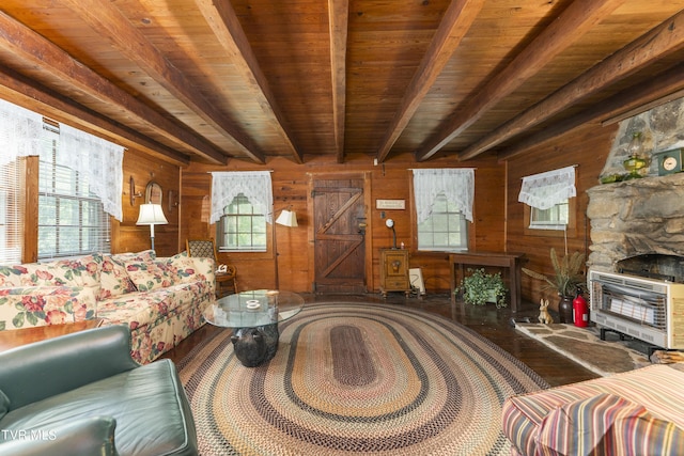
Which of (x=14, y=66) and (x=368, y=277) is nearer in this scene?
(x=14, y=66)

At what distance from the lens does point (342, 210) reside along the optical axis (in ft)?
14.7

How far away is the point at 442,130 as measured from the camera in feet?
10.7

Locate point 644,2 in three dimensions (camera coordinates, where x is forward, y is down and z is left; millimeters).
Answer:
(1438, -1182, -1588)

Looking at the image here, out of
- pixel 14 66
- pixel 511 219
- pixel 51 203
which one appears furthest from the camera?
pixel 511 219

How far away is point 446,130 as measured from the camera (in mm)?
3150

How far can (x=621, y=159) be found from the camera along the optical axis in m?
2.59

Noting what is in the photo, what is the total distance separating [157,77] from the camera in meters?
1.82

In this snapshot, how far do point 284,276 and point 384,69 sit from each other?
3.42m

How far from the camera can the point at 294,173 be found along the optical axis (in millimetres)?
4500

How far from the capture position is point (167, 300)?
2.43m

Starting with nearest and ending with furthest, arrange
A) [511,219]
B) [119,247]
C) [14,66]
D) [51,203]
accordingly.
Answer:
[14,66], [51,203], [119,247], [511,219]

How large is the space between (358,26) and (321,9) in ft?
0.81

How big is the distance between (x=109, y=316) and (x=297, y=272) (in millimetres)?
2715

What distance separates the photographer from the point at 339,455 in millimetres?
1337

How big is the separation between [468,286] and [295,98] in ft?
10.9

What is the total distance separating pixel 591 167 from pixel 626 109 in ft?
2.13

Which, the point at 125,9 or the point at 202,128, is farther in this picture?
the point at 202,128

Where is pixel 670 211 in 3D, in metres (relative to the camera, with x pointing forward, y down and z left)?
(2.13, -0.12, -2.55)

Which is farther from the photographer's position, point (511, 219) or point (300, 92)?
point (511, 219)

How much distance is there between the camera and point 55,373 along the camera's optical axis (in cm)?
117

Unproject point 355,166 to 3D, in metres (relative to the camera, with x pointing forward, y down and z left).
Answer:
(4.48, -1.01, -0.22)

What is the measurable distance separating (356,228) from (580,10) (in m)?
3.44
